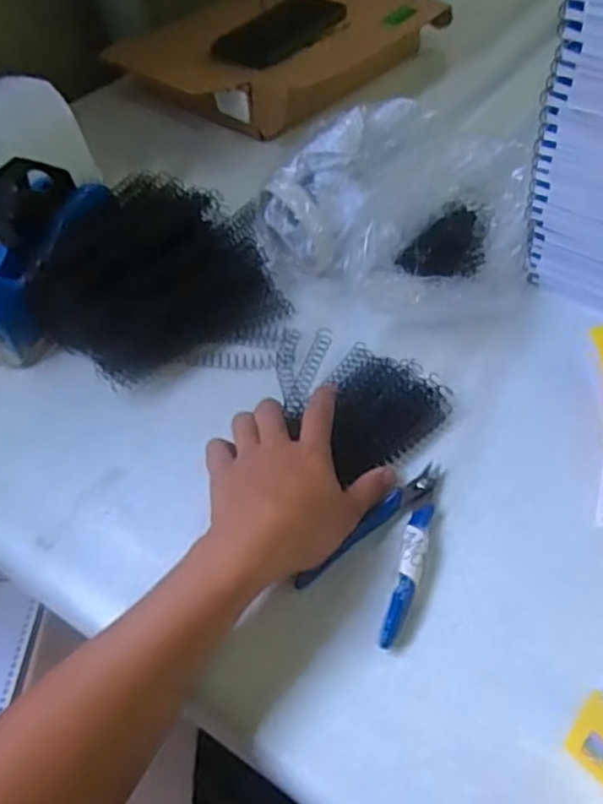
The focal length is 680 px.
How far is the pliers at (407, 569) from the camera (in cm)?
42.4
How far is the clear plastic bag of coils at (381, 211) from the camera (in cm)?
55.9
